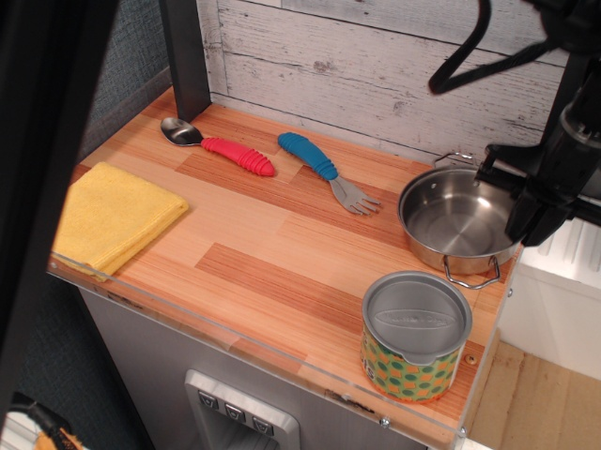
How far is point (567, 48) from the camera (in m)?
0.260
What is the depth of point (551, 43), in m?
0.265
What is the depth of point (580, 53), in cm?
25.6
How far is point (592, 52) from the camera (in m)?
0.253
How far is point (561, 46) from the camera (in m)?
0.262
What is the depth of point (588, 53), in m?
0.254
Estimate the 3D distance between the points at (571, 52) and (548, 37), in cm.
1.4
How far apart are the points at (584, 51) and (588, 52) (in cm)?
0.2
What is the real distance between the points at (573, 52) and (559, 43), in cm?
0.8
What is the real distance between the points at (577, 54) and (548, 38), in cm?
1.6
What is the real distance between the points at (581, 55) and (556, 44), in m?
0.013
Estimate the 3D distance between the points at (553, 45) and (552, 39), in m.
0.003
